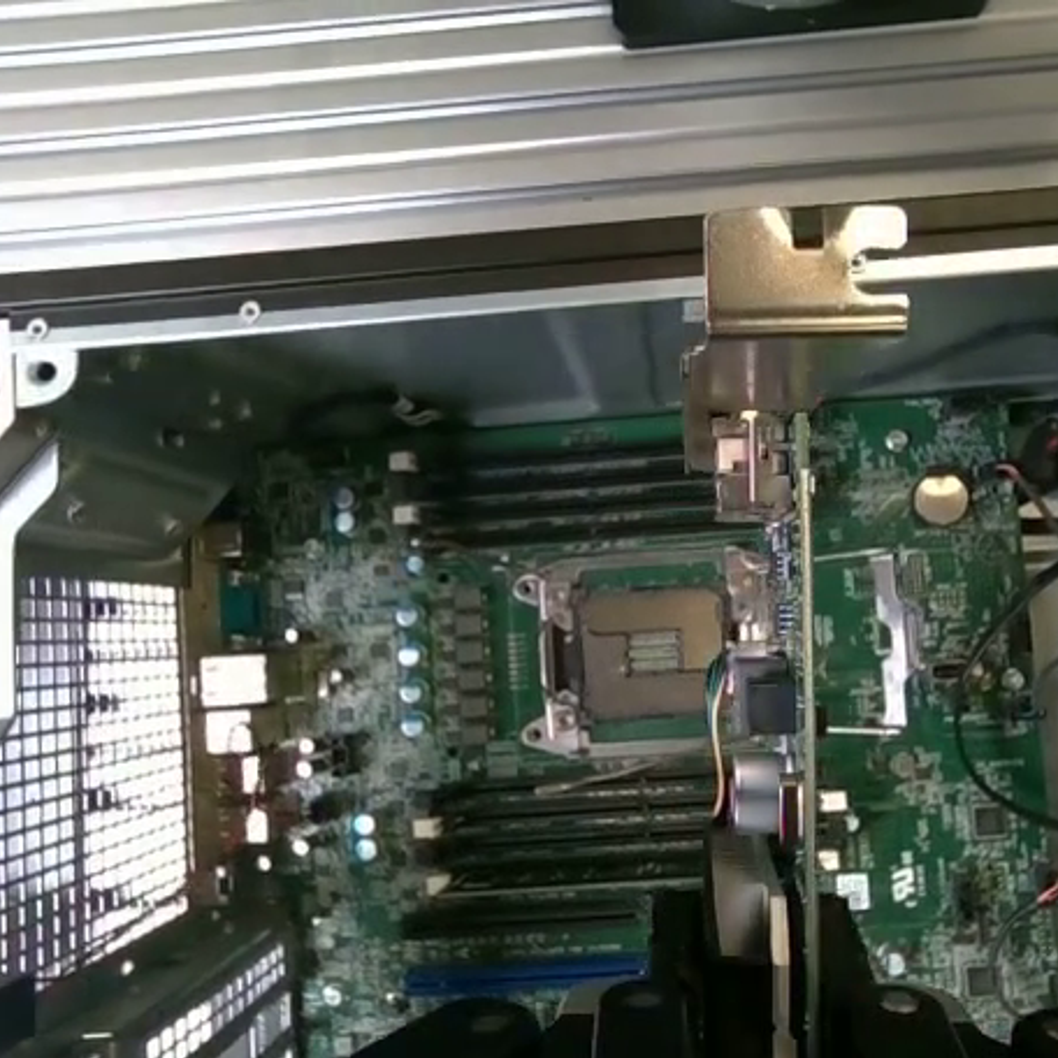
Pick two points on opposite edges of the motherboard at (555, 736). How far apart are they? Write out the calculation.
True size ≈ 26.8 cm
Edges: (226, 754), (947, 716)
Size in the image = √((947 - 226)² + (754 - 716)²) = 722 px
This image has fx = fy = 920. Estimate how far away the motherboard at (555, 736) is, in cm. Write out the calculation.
Depth = focal length · true size / size in the image = 920 · 26.8 / 722 = 34.1 cm
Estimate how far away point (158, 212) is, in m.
0.39
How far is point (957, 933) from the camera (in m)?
0.34
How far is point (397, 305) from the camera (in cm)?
20.6
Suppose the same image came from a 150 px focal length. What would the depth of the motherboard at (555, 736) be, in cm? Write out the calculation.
Depth = focal length · true size / size in the image = 150 · 26.8 / 722 = 5.6 cm
